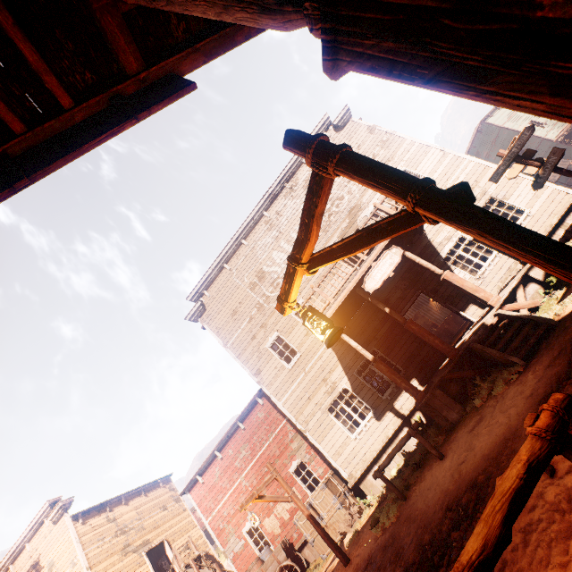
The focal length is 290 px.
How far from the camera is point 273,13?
49.5 inches

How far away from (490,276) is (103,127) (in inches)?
513

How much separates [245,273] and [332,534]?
12.2 metres

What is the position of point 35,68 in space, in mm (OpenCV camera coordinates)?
(-1730, -1502, 1974)

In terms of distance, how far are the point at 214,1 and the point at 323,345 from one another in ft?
40.6

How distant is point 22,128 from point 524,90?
2956 mm

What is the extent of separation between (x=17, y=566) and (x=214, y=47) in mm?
28678

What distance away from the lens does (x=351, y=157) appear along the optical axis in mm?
1920

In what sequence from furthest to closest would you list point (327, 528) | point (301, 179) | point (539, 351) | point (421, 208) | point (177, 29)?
point (301, 179) → point (327, 528) → point (539, 351) → point (177, 29) → point (421, 208)

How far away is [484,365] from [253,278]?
35.0 ft

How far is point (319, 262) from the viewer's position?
2.58 m

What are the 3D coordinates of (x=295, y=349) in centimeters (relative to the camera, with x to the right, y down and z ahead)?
(44, 300, 1341)

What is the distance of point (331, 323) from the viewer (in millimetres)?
2600

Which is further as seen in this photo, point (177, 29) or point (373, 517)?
point (373, 517)

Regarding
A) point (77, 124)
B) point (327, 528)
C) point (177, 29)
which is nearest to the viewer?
point (77, 124)

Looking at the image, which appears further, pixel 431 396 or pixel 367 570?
pixel 431 396

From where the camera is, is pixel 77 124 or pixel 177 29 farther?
pixel 177 29

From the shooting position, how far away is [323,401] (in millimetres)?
12273

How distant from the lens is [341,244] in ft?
7.73

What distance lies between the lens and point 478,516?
12.7 ft

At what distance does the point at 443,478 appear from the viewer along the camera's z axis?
19.6 ft

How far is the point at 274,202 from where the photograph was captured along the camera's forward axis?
53.1 feet

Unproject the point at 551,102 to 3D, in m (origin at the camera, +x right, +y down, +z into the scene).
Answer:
(0.72, -0.50, 0.78)
